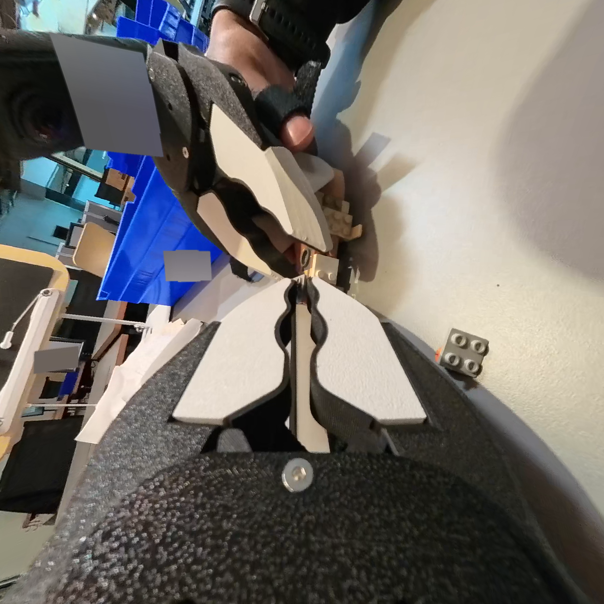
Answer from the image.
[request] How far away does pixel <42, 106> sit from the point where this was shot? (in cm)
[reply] 11.6cm
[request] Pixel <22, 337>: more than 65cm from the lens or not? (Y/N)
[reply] N
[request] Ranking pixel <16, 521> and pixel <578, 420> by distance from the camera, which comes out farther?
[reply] Pixel <16, 521>
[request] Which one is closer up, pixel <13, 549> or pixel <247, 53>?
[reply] Pixel <247, 53>
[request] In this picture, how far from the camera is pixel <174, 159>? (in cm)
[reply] 16.4cm
